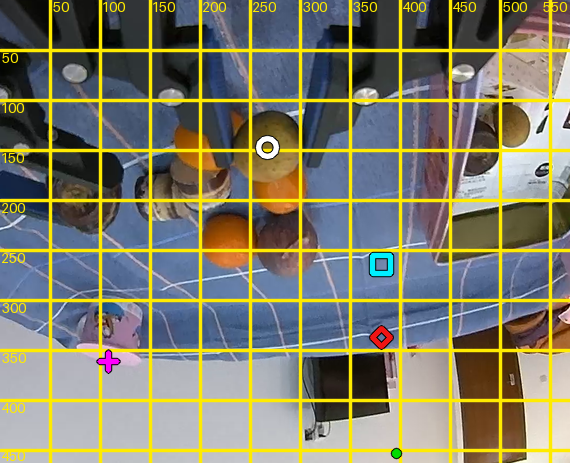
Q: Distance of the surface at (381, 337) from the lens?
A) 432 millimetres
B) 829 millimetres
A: A
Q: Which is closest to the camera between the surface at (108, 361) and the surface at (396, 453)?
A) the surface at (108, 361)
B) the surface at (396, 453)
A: A
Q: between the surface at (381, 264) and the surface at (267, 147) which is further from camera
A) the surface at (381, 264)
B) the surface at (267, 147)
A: A
